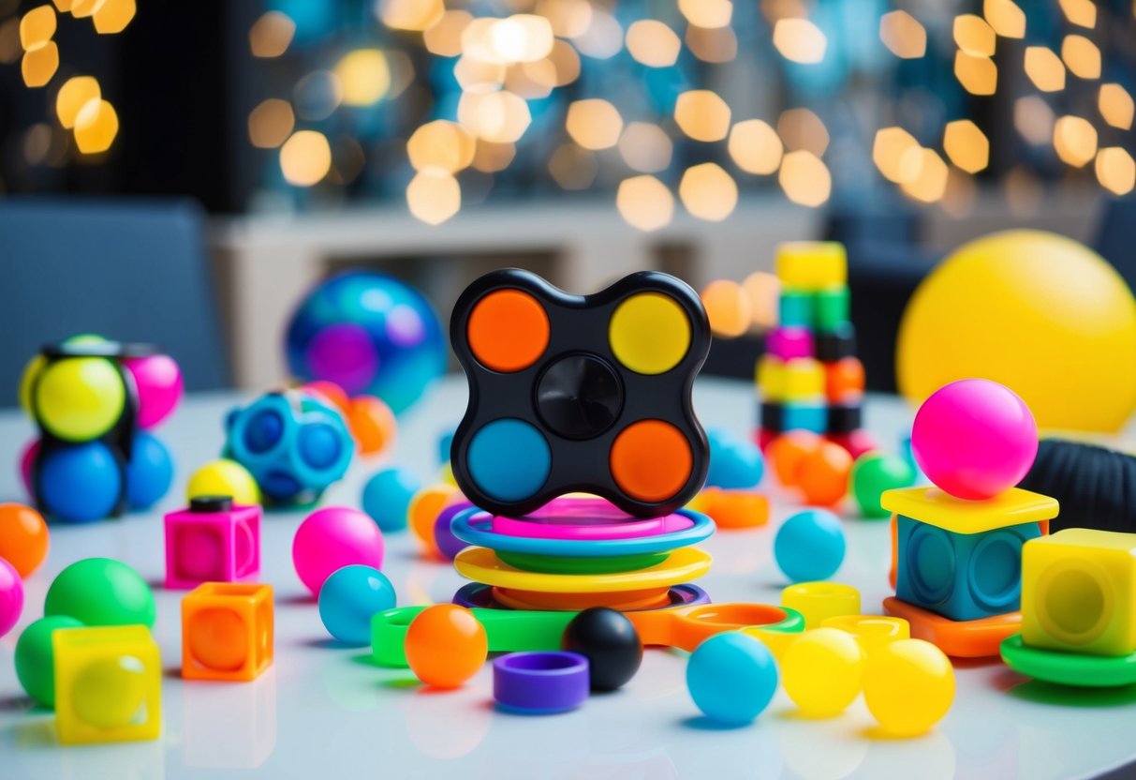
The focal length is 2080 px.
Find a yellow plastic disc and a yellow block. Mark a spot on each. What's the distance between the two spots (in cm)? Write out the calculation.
Yellow plastic disc: pixel (581, 583), depth ≈ 55.4 cm
Yellow block: pixel (970, 512), depth ≈ 55.0 cm
Offset in the image plane ≈ 10.5 cm
Depth offset = 55.4 - 55.0 = 0.4 cm
Total distance = √(offset in the image plane² + depth offset²) = √(10.5² + 0.4²) = 10.5 cm
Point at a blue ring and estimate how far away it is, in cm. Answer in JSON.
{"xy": [577, 548], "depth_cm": 55.1}
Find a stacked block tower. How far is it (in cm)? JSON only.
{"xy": [966, 518], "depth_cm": 54.7}
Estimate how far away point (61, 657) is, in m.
0.499
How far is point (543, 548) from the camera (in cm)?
55.4
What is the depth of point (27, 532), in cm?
64.4
